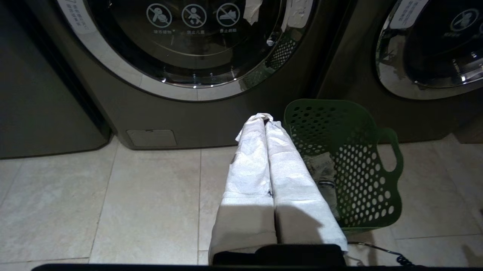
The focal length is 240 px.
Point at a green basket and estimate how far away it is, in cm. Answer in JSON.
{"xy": [329, 125], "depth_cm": 82.6}
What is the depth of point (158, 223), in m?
0.807
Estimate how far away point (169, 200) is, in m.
0.852
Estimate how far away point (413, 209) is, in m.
0.878
